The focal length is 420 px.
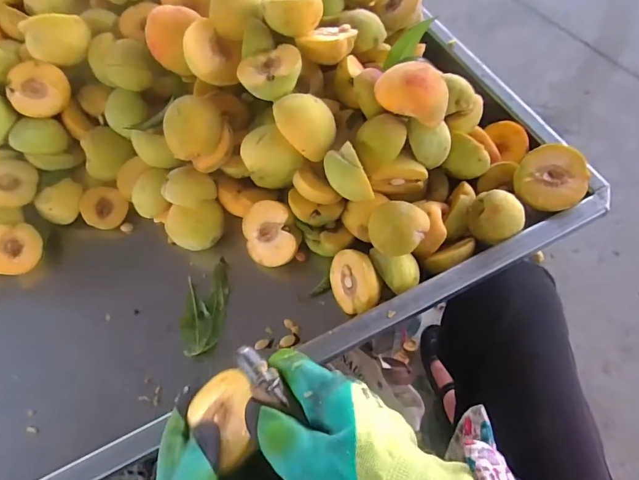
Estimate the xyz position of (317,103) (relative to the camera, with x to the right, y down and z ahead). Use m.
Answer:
(-0.002, -0.130, 0.399)

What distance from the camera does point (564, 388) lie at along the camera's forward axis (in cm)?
40.4

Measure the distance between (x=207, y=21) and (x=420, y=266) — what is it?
334mm

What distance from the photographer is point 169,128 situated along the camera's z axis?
1.399 feet

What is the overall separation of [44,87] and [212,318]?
0.327m

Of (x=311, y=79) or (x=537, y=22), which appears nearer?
(x=311, y=79)

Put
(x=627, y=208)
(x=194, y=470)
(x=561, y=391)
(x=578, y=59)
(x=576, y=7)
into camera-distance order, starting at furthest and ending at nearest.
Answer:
(x=576, y=7) → (x=578, y=59) → (x=627, y=208) → (x=561, y=391) → (x=194, y=470)

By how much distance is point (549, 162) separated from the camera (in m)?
0.417

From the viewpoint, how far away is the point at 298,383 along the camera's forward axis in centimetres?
27.5

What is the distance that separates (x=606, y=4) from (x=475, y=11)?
0.424 m

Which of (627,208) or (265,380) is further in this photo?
(627,208)

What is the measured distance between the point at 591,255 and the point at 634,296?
0.114 meters

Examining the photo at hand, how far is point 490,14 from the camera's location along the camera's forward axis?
1.292m

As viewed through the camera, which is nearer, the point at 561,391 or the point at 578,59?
the point at 561,391

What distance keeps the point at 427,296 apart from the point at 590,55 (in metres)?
1.105

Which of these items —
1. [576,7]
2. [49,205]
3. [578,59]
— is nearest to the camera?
[49,205]

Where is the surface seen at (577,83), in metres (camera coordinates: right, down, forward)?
(0.693, -0.419, 1.090)

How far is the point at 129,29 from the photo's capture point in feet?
1.675

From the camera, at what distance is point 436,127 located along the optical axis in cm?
39.3

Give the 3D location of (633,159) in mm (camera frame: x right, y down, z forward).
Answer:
(789, -203, 1018)

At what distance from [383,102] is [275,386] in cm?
26.4

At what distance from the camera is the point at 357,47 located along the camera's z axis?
46.2cm

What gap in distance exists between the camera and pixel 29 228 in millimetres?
492
